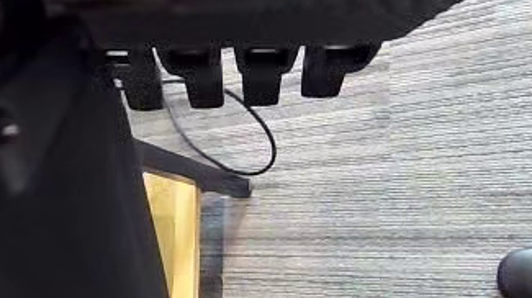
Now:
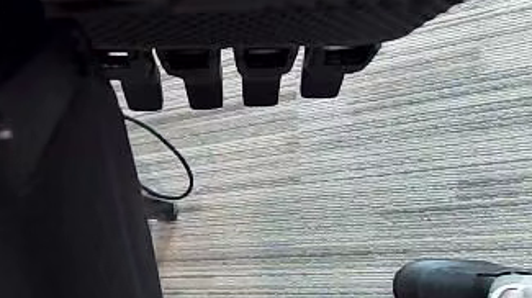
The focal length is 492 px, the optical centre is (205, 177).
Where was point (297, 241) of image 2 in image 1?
[385, 223]
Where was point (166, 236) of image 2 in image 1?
[238, 213]
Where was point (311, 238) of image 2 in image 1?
[402, 220]
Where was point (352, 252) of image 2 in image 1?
[449, 237]
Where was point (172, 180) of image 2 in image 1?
[246, 156]
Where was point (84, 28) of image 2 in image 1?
on the gripper
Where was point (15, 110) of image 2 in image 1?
on the gripper
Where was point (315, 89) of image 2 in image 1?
on the gripper
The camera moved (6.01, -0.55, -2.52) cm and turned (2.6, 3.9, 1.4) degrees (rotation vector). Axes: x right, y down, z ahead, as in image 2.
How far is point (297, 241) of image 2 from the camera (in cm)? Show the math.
Match in image 1: (385, 223)
Lens distortion: small
With the camera's turn undone = (385, 223) rotated by (-2.6, -3.9, -1.4) degrees = (350, 240)
Parallax in x = 350 - 297 = 53 px
Pixels from centre = 350 - 205 = 145 px
Depth = (focal length * move right - pixels from centre * move ahead) / parallax = (492 * 6.01 - 145 * (-2.52)) / 53 = (2956.92 - (-365.4)) / 53 = 3322.32 / 53 = 62.7 cm
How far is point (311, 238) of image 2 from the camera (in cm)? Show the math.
Match in image 1: (402, 220)
Lens distortion: small
With the camera's turn undone = (402, 220) rotated by (-2.6, -3.9, -1.4) degrees = (366, 237)
Parallax in x = 366 - 311 = 55 px
Pixels from centre = 366 - 205 = 161 px
Depth = (focal length * move right - pixels from centre * move ahead) / parallax = (492 * 6.01 - 161 * (-2.52)) / 55 = (2956.92 - (-405.72)) / 55 = 3362.64 / 55 = 61.1 cm
